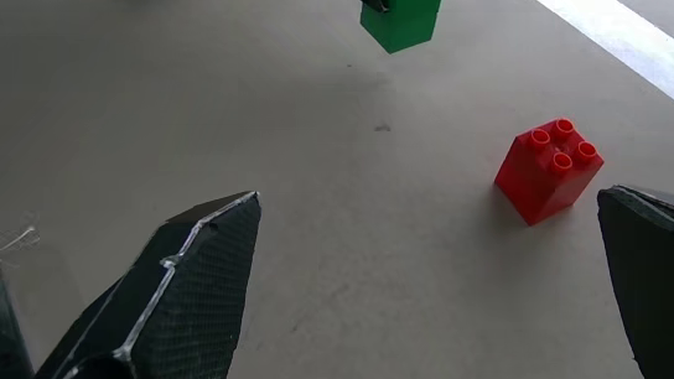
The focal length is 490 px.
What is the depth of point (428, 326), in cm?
20.0
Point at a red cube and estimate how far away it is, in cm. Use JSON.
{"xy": [549, 166], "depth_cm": 22.1}
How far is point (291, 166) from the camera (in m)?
0.24
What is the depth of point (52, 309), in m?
0.19
